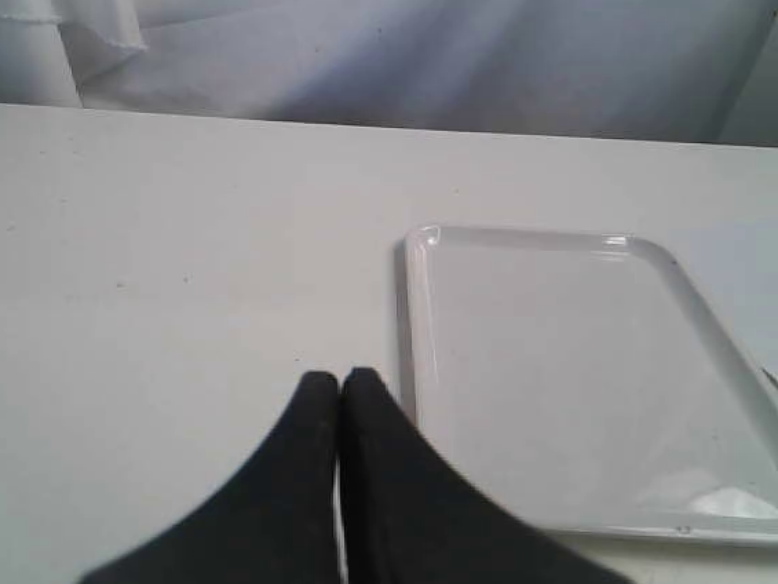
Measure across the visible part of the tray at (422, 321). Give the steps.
Physical size ≈ 19.6 cm
Edge pixels: (411, 378), (766, 390)
Size in the image = √((766 - 411)² + (390 - 378)²) = 355 px
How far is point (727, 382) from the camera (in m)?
0.391
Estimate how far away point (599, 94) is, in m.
0.843
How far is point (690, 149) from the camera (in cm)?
68.4
